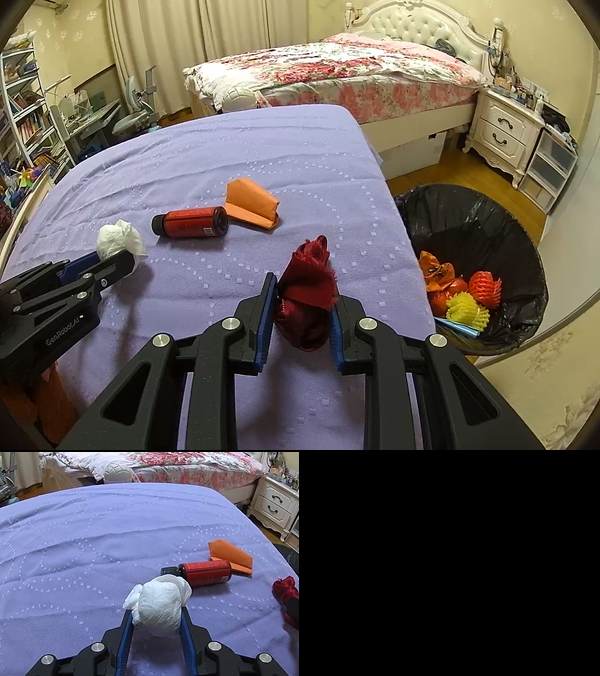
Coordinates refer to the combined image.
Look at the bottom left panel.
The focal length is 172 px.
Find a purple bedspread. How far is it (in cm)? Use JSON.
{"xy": [55, 558], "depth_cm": 17.7}
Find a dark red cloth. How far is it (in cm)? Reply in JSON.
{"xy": [290, 593], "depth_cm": 14.1}
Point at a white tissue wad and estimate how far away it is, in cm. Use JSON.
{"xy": [160, 606], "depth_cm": 10.0}
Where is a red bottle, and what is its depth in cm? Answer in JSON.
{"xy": [202, 573], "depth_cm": 15.5}
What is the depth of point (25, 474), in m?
1.652
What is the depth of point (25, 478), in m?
1.708
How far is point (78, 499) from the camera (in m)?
0.283
